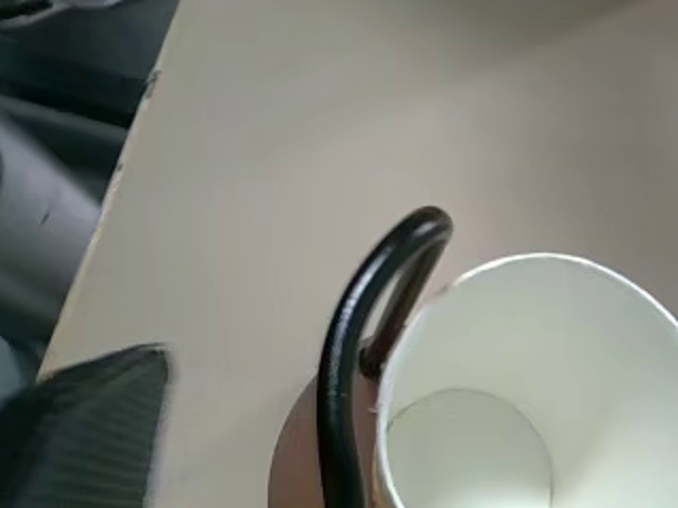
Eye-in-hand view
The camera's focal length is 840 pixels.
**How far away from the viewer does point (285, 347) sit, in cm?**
Around 26.6cm

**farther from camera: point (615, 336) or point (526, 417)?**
Point (526, 417)

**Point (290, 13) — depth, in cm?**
Around 31.9cm

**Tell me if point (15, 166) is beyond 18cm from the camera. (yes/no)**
Yes

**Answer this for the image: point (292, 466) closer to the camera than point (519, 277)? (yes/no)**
No

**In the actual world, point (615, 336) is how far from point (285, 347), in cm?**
Around 11.0cm

